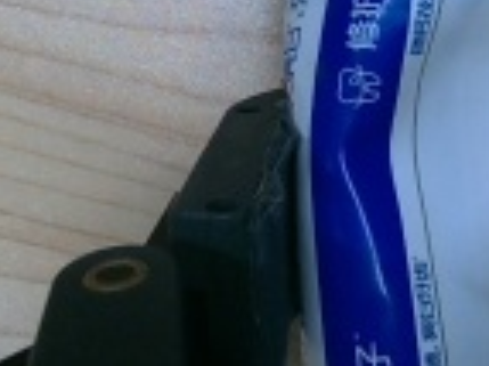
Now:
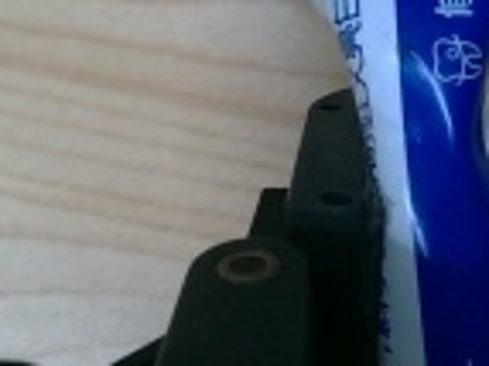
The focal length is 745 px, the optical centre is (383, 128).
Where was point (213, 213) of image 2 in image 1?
hidden
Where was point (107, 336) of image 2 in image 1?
out of view
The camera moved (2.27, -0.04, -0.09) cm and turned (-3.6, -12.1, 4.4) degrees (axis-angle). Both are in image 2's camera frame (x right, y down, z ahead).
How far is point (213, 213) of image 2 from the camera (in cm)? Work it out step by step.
Match in image 1: hidden, so can't triangulate
Estimated depth ≈ 12.0 cm
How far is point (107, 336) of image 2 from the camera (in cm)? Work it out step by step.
Match in image 1: out of view, so can't triangulate
Estimated depth ≈ 11.9 cm
